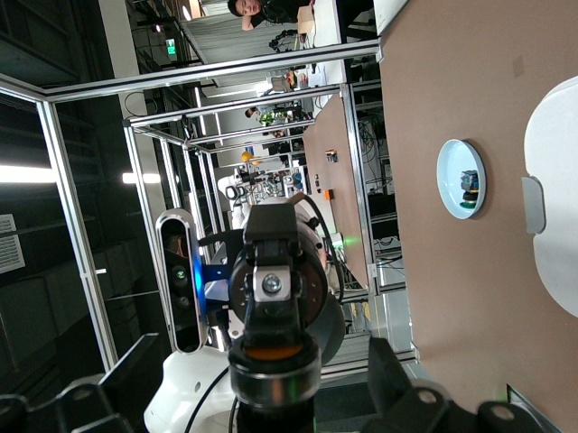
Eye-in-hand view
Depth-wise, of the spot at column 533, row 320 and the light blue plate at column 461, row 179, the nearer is the spot at column 533, row 320.
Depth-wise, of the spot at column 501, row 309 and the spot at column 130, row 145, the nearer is the spot at column 501, row 309.
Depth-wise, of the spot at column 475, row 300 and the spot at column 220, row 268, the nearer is the spot at column 220, row 268.
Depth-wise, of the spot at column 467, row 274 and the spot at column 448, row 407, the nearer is the spot at column 448, row 407.
